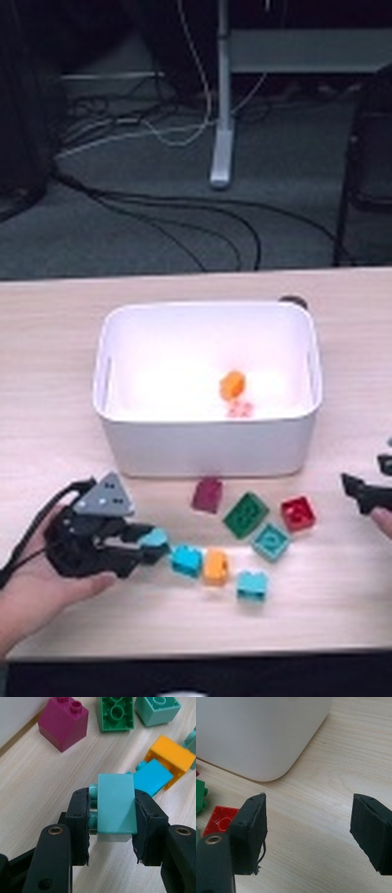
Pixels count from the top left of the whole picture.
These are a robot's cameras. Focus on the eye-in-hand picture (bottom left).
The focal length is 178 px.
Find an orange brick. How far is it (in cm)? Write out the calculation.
Position in the image: (170, 758)
Opposite edges: (149, 749), (183, 775)
Size in the image = √((183 − 149)² + (775 − 749)²) = 43 px
Actual size ≈ 3.1 cm
Distance from the camera = focal length × actual size ÷ size in the image = 178 × 3.1 ÷ 43 = 12.8 cm
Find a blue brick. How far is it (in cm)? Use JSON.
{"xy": [152, 776], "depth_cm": 12.2}
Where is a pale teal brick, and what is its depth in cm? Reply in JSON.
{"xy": [116, 807], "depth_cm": 9.3}
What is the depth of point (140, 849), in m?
0.081
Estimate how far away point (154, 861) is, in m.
0.079
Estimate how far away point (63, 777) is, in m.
0.150
